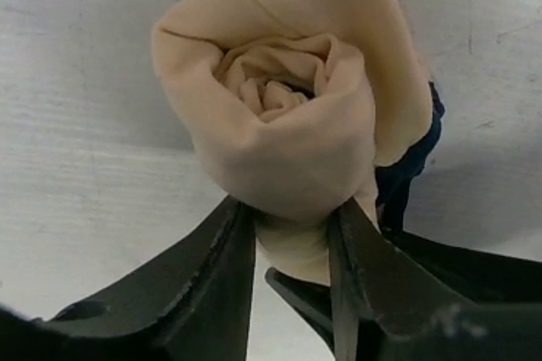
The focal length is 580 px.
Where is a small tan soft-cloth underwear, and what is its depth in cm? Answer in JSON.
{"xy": [292, 73], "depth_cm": 12.4}
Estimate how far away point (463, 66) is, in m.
0.154
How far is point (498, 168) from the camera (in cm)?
19.0
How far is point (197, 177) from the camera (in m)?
0.162
